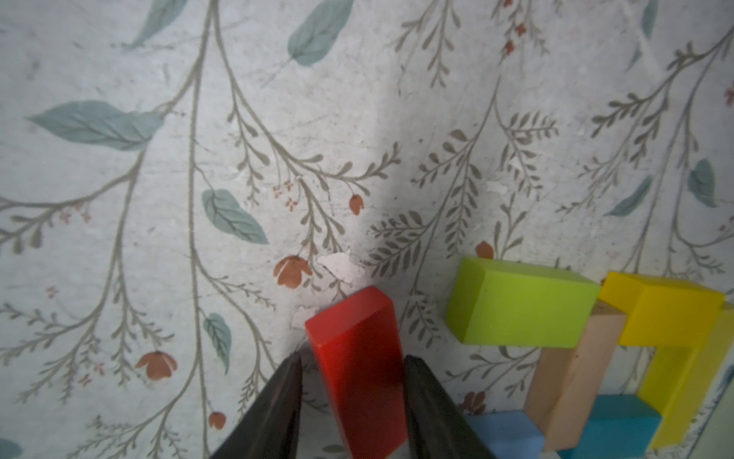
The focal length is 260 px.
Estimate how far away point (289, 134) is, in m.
0.083
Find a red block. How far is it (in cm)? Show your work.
Pixel: (353, 332)
Edge pixels: (327, 389), (402, 364)
Size in pixels = √((402 - 327)² + (389 - 364)²) = 79 px
Real size ≈ 2.8 cm
Depth = focal length · real size / size in pixels = 260 · 2.8 / 79 = 9.2 cm
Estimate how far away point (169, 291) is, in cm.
8.7
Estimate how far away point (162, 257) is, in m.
0.084
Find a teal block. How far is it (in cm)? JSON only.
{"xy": [623, 423], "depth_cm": 14.1}
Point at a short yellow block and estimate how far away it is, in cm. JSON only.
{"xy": [658, 301], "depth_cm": 12.0}
